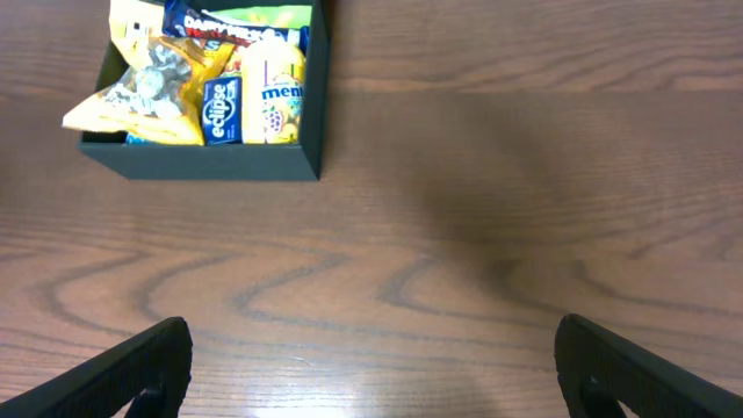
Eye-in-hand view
left-right and up-down from the gripper axis to the blue pack at <221, 114>	136 millimeters to the left, 6 millimeters up
the blue pack at <221, 114> approach depth from the jaw tips	275 millimeters
fingertip distance (the box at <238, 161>)	282 millimeters
